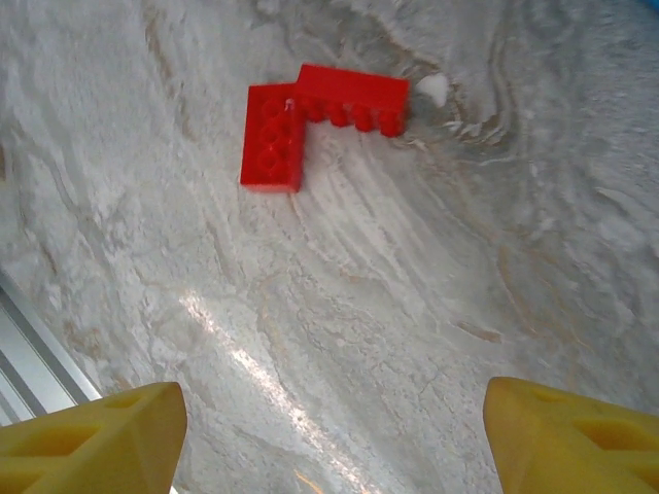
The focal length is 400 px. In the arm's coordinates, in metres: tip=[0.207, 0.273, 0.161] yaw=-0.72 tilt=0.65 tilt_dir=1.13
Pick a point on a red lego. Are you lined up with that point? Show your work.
Red lego: at (273, 148)
Spot straight below the gripper: (385, 351)
Error right in the image ≈ -0.059 m
Error up in the image ≈ 0.119 m
Image right, in the arm's axes = (cos(yaw), sin(yaw)) = (cos(-0.72), sin(-0.72)) = (0.752, -0.659)
Image up, in the arm's axes = (-sin(yaw), cos(yaw)) = (0.659, 0.752)
Move = error right · image right + error up · image up = -0.059 · (0.752, -0.659) + 0.119 · (0.659, 0.752) = (0.034, 0.128) m
Target = tip + move = (0.207, 0.273) + (0.034, 0.128) = (0.241, 0.401) m
Distance to move = √(0.034² + 0.128²) = 0.132 m
Lined up (within 0.02 m)? 0.132 ≥ 0.02, so no
